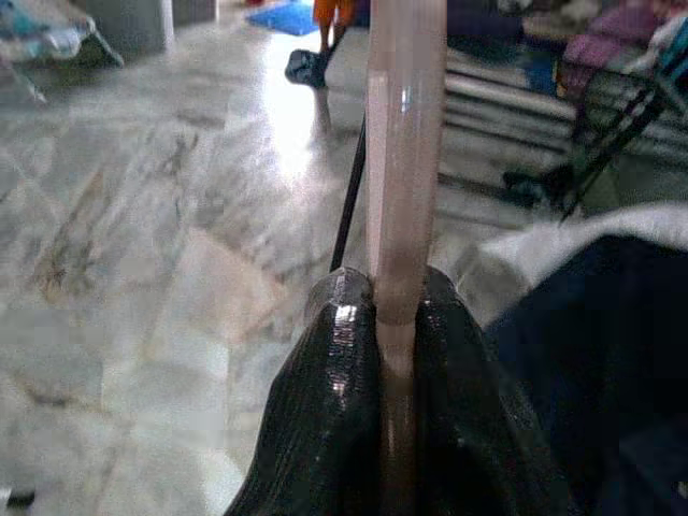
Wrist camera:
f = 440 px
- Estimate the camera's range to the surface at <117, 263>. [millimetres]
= 1005
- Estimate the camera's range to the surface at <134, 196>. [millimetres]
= 1166
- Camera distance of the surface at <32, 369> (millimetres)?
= 823
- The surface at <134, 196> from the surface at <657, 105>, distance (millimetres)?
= 1254
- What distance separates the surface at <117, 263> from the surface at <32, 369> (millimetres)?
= 277
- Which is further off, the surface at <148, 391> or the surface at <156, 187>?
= surface at <156, 187>
